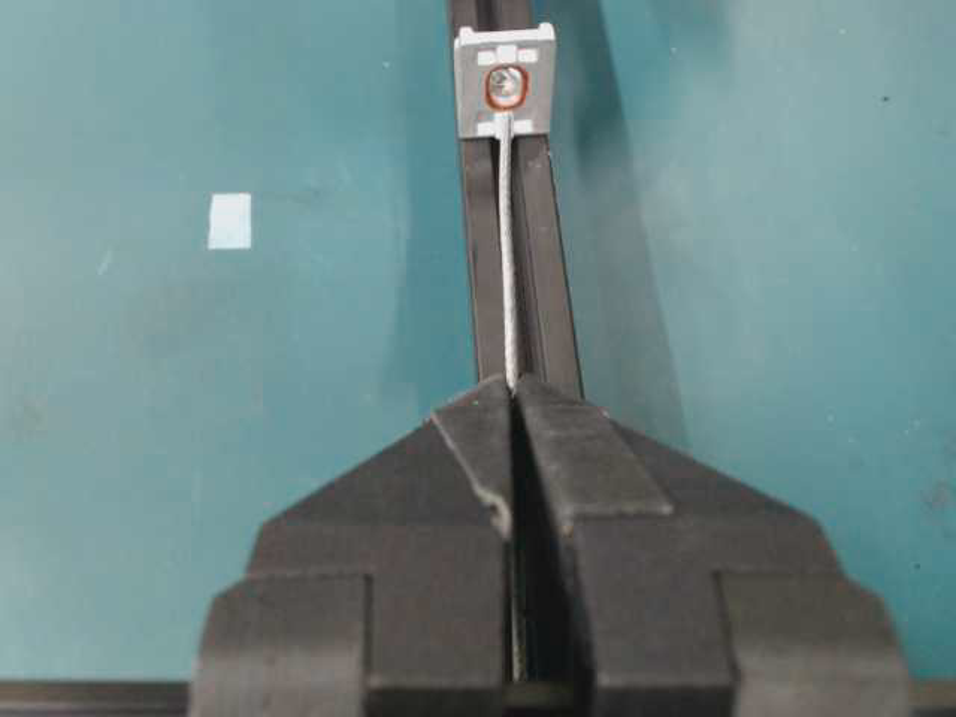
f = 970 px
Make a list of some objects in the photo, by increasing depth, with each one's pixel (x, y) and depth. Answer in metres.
black metal rail: [545, 320], 0.190 m
silver metal bracket: [511, 72], 0.197 m
white tape piece: [230, 223], 0.246 m

